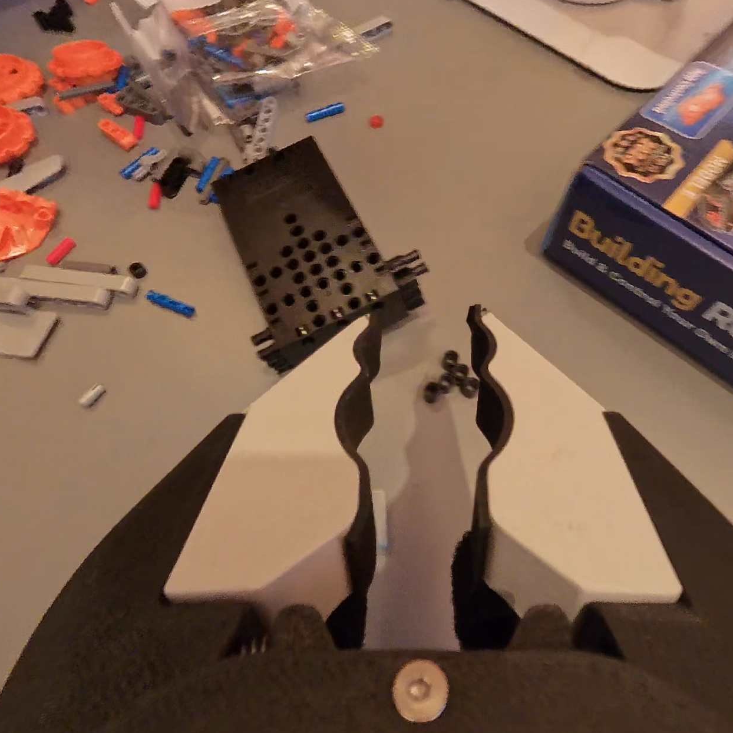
Input: Tell me how far into the scene the black perforated plate at (x=314, y=251) sits, measured from the camera.
Output: 8.4 inches
Input: Between the grey table at (x=473, y=141) and the spot at pixel (x=673, y=677), which is nearer the lens?
Output: the spot at pixel (x=673, y=677)
Input: Along the viewing direction, how far away is the spot at pixel (x=547, y=33)?
Output: 12.1 inches
Input: Report the depth value at the spot at pixel (x=462, y=389).
Output: 8.2 inches
